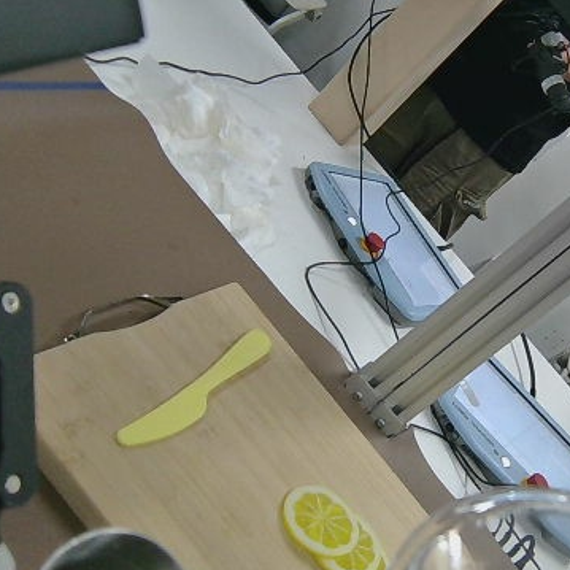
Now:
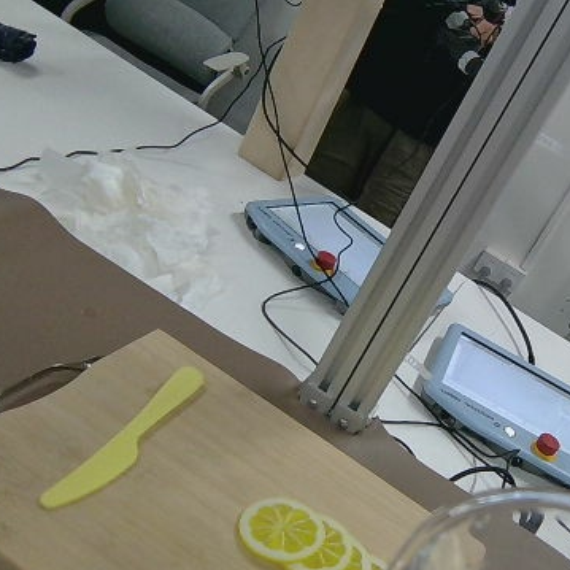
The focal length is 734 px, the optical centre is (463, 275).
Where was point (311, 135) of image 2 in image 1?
[384, 112]
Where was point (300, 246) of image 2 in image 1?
[353, 221]
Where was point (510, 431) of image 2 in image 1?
[506, 461]
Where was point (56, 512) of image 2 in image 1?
[129, 451]
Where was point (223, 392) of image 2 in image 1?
[284, 364]
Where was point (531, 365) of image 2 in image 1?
[533, 400]
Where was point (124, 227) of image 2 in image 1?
[202, 157]
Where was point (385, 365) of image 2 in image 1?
[440, 382]
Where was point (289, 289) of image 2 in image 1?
[334, 261]
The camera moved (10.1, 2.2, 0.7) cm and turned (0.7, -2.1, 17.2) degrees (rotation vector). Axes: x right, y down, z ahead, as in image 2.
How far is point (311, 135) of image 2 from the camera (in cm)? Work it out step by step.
In image 1: (384, 112)
Lens distortion: small
Without the rotation = (384, 112) rotated by (-0.7, 2.1, -17.2) degrees = (368, 148)
Disparity in x = 368 - 311 = 57 px
Pixels from centre = 368 - 463 = -95 px
Depth = (focal length * move right - pixels from centre * move ahead) / disparity = (734 * 10.1 - (-95) * 0.7) / 57 = (7413.4 - (-66.5)) / 57 = 7479.9 / 57 = 131.2 cm
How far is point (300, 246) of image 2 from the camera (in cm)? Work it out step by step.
In image 1: (353, 221)
Lens distortion: small
Without the rotation = (353, 221) rotated by (-0.7, 2.1, -17.2) degrees = (370, 261)
Disparity in x = 370 - 300 = 70 px
Pixels from centre = 370 - 463 = -93 px
Depth = (focal length * move right - pixels from centre * move ahead) / disparity = (734 * 10.1 - (-93) * 0.7) / 70 = (7413.4 - (-65.1)) / 70 = 7478.5 / 70 = 106.8 cm
